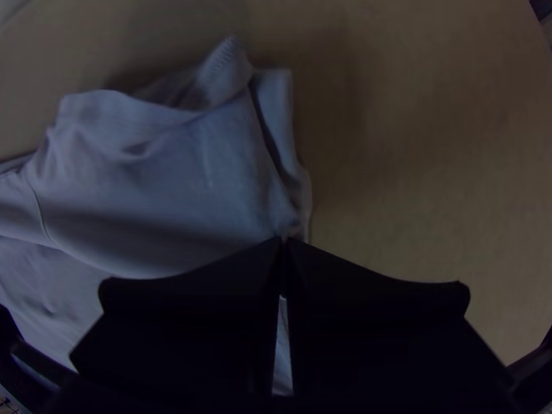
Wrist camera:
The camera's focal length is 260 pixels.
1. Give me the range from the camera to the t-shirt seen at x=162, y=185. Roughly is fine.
Approximately 14 centimetres.
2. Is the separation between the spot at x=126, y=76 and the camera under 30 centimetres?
Yep.
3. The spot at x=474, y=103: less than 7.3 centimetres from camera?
Nope.
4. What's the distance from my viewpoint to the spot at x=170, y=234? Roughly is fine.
Approximately 15 centimetres.
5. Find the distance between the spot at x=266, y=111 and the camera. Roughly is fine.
Approximately 13 centimetres.
